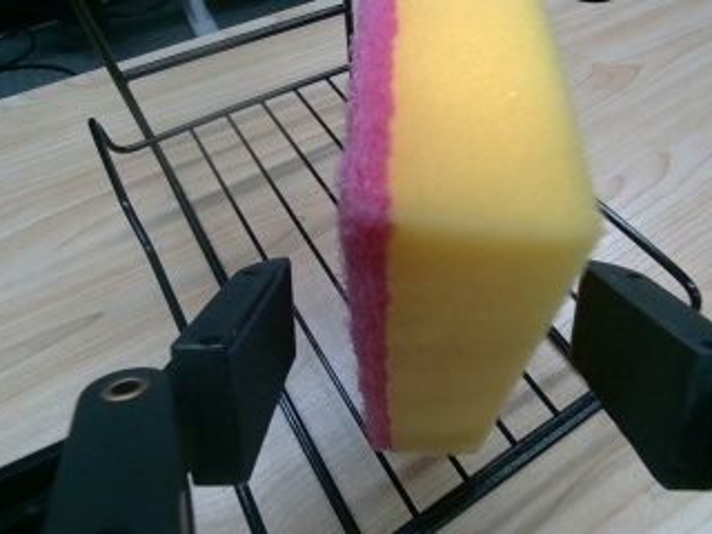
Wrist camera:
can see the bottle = no
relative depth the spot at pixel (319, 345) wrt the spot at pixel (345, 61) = -106 mm
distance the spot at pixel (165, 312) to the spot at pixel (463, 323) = 177 mm
